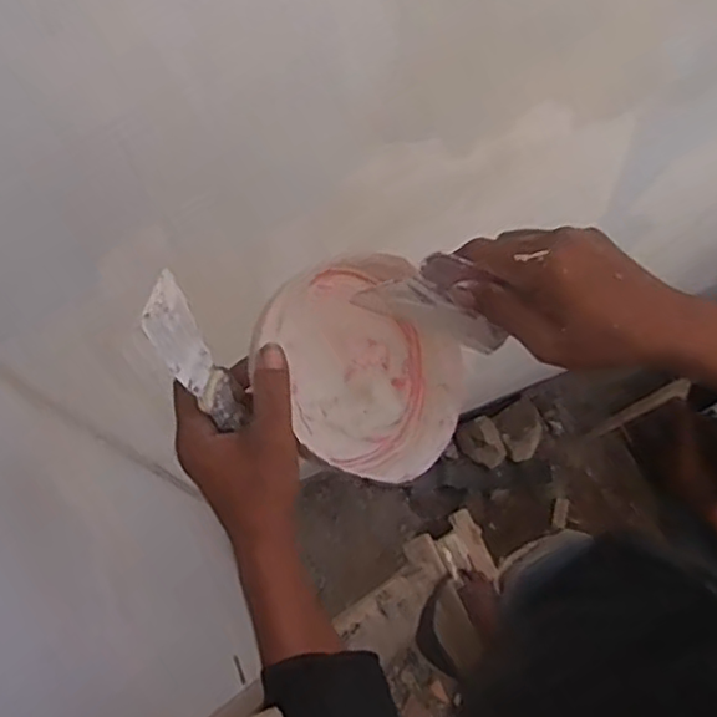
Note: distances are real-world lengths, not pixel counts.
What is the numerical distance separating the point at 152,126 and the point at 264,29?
12.2 cm

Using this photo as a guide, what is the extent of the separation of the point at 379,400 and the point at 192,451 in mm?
156

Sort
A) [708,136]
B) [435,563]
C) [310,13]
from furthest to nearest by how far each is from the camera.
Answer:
[708,136] → [435,563] → [310,13]

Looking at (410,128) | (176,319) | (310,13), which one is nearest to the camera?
(176,319)

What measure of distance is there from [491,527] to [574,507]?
275 mm

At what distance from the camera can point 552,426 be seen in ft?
8.251

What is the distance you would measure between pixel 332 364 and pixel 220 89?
0.758ft

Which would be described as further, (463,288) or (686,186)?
(686,186)

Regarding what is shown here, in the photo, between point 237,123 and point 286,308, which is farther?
point 237,123

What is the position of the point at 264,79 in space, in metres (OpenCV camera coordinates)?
(-0.074, -0.221, 0.595)

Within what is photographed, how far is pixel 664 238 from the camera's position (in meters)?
1.703

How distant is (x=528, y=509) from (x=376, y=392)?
198.9cm

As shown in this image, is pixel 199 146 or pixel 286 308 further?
pixel 199 146

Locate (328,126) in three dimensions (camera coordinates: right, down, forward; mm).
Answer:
(-27, -209, 677)

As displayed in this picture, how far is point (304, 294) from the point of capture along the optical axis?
1.834 feet

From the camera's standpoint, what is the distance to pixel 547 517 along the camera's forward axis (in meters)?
2.426

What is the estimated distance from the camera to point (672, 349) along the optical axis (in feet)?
1.415

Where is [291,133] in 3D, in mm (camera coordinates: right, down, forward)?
(-60, -201, 675)

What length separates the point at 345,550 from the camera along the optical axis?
2.404 meters

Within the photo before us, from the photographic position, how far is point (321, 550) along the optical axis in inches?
93.68

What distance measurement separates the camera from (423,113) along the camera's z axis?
70.2 centimetres

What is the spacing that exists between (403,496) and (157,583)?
149.5 cm

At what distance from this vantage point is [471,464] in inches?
96.64
